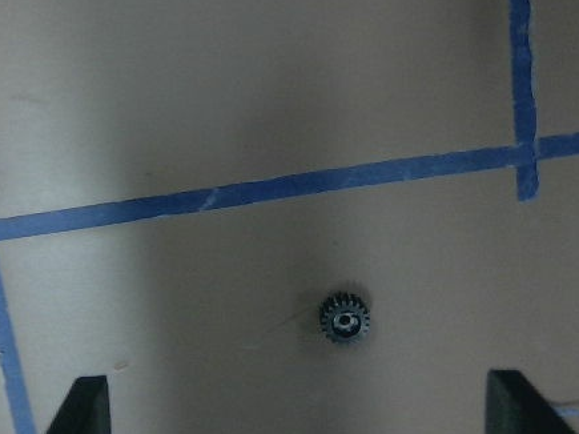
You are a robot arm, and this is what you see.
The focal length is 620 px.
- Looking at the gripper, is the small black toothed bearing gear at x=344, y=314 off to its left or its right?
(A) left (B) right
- (B) right
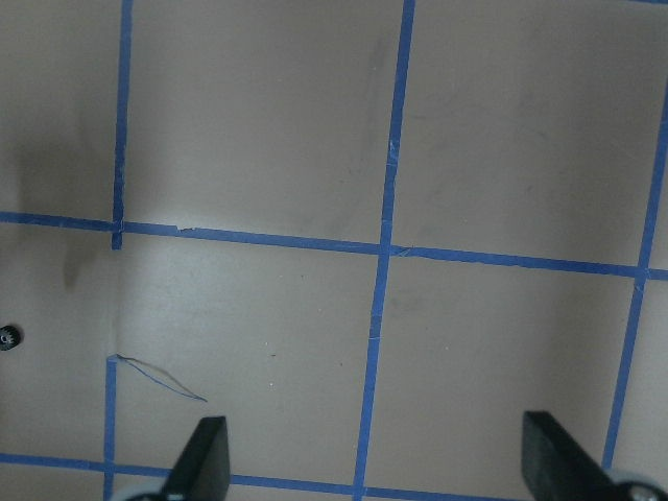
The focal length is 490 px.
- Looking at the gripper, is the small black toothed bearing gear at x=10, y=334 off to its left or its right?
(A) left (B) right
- (A) left
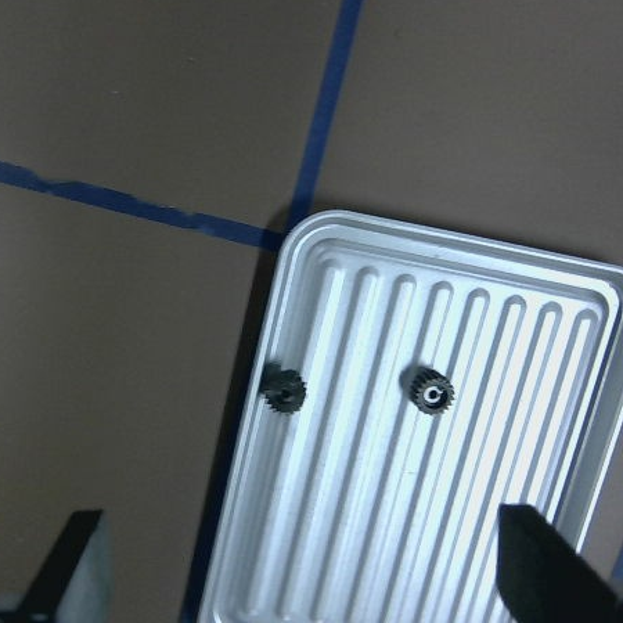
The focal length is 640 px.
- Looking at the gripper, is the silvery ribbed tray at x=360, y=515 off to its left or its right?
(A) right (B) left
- (A) right
